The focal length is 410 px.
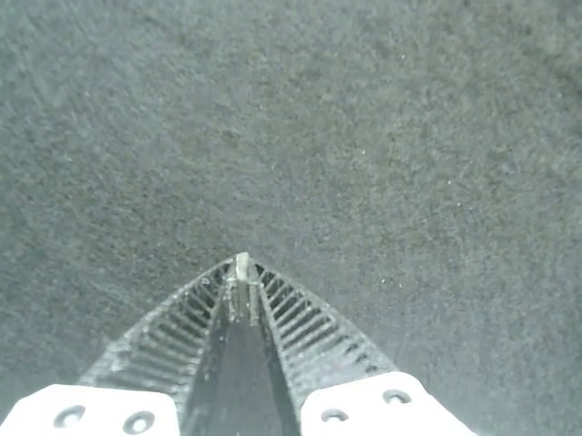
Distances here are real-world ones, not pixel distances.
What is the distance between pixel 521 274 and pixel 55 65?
0.523 ft

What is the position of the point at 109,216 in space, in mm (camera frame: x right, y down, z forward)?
(-53, 1, 127)

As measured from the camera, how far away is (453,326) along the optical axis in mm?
132

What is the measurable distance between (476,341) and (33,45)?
16.6cm

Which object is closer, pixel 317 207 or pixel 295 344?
pixel 295 344

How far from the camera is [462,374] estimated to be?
13.2 cm

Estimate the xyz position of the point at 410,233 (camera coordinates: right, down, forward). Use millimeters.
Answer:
(41, 7, 132)

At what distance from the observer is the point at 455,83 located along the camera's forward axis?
0.132 m

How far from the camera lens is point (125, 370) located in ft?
0.265

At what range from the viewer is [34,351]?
0.125 m

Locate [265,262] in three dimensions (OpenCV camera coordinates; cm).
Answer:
(-0.5, 1.6, 12.9)

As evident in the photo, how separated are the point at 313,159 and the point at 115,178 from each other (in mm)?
61

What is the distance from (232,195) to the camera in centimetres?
12.9

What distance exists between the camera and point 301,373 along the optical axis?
0.083m

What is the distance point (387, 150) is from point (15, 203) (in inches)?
4.54

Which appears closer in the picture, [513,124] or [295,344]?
[295,344]

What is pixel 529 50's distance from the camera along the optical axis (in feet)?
0.436

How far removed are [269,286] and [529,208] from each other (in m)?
0.088

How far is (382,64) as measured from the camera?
0.131m

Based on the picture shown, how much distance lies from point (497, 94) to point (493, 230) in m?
0.044
